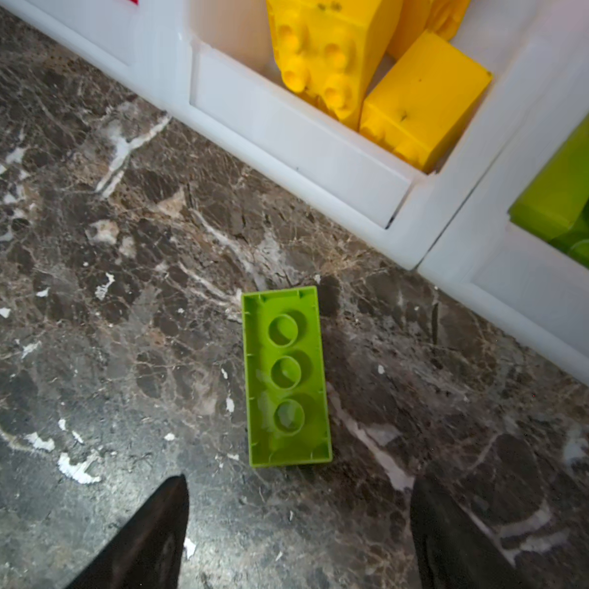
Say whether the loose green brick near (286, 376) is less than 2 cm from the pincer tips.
No

